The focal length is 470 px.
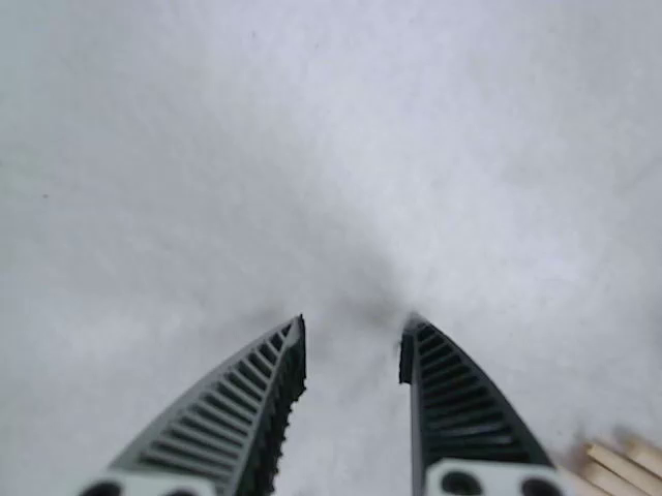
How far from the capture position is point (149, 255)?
4.55 inches

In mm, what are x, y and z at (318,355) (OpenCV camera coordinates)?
(-1, 30, 122)

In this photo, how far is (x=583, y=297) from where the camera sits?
0.400 feet

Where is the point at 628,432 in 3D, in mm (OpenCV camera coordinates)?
(86, 53, 131)

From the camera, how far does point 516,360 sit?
12.5 cm

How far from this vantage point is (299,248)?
0.117 metres

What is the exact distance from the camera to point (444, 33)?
0.106 metres

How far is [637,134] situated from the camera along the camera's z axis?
113mm

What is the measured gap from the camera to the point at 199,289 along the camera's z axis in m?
0.118

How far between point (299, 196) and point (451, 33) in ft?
0.166

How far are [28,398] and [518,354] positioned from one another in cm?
12.8

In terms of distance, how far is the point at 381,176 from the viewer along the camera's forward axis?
0.114m

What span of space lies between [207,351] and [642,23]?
0.130 metres

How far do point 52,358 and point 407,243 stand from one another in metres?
0.094

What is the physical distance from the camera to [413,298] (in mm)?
120

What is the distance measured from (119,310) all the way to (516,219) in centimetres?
10.1

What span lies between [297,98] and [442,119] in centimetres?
3.4

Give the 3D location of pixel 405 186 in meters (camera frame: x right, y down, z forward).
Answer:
(0.021, -0.014, 0.115)
